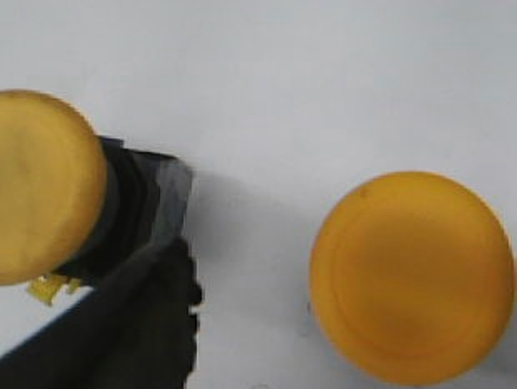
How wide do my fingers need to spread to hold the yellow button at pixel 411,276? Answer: ~38mm.
